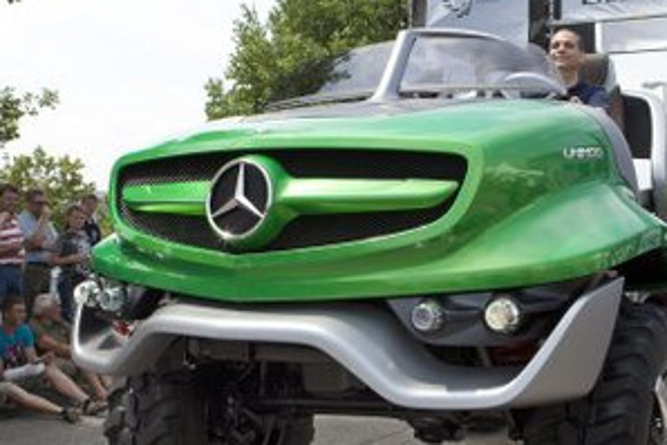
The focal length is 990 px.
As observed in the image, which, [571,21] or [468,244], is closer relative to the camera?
[468,244]

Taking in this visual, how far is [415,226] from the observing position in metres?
3.03

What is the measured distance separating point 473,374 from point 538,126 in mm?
892

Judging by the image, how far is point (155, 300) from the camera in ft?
12.0

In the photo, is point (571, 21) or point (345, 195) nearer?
point (345, 195)

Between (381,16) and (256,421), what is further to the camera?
(381,16)

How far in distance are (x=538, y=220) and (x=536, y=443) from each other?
2.28 ft

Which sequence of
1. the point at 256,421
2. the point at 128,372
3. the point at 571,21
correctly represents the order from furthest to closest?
the point at 571,21 → the point at 256,421 → the point at 128,372

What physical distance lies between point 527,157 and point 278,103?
1.69 m

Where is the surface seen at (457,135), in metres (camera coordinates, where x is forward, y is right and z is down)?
(3.06, 0.39, -0.27)

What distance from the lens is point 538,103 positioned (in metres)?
3.62

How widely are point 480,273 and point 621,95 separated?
2.87 m

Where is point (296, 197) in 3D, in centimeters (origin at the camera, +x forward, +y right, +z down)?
(314, -11, -8)

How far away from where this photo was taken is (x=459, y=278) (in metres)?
2.89

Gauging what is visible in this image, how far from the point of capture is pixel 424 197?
3002 mm

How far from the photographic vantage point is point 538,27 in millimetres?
12940

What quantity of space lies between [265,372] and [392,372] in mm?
971

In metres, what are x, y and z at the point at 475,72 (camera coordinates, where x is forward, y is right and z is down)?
(4.12, 0.60, -0.63)

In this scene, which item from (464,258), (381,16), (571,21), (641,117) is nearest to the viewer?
(464,258)

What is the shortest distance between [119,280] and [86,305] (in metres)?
0.23

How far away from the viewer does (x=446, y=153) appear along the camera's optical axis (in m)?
3.03

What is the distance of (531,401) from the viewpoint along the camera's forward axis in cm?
273

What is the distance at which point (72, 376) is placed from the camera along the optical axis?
8908 millimetres
